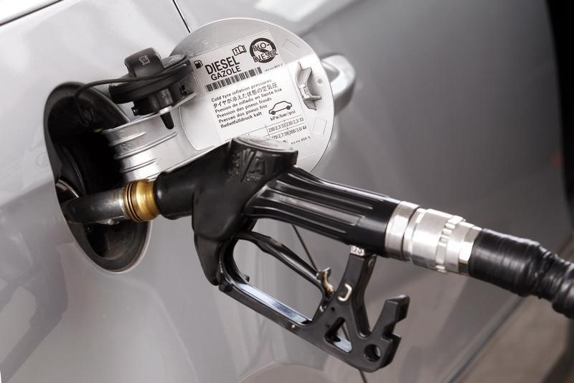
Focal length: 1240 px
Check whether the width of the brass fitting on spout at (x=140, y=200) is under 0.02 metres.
Nope.
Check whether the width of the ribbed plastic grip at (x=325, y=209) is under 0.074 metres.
Yep.
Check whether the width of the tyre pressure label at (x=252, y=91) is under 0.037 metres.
Nope.
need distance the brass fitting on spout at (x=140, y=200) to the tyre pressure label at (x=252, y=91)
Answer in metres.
0.135 metres.
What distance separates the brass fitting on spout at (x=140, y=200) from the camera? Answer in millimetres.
1034 millimetres.
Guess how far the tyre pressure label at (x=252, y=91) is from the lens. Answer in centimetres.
106.4 centimetres.
